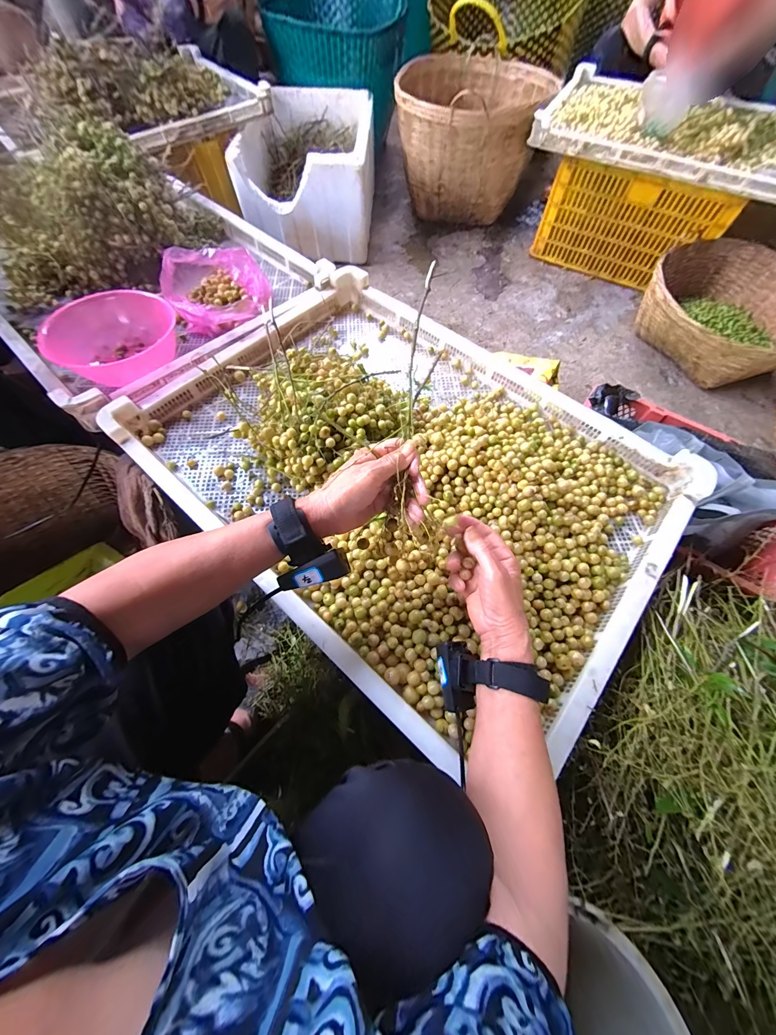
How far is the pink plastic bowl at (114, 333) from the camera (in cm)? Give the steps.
Endpoints: (36, 339), (176, 339)
True span: about 26.3 cm
Span in the image = 176 - 36 = 140 px
Focal length: about 330 px
Distance from the camera = focal length * true span / span in the image = 330 * 26.3 / 140 = 62.0 cm
